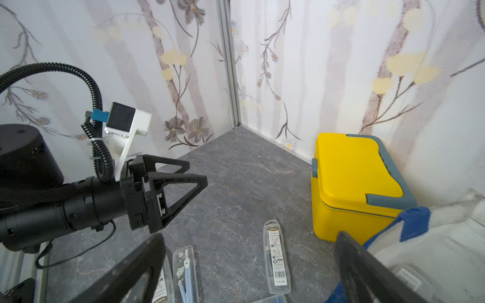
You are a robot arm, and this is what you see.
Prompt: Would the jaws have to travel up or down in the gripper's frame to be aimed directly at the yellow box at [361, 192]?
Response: down

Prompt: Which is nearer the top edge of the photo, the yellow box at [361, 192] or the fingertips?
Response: the yellow box at [361, 192]

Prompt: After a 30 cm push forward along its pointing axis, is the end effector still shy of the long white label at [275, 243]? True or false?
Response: false

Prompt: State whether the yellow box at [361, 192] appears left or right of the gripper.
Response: right

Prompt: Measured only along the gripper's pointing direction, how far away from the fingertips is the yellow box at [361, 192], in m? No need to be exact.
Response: 0.19

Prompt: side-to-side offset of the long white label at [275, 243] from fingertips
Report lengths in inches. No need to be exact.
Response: right: 3

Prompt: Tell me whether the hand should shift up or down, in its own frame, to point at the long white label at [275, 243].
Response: down

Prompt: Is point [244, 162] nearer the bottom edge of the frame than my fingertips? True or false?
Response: false

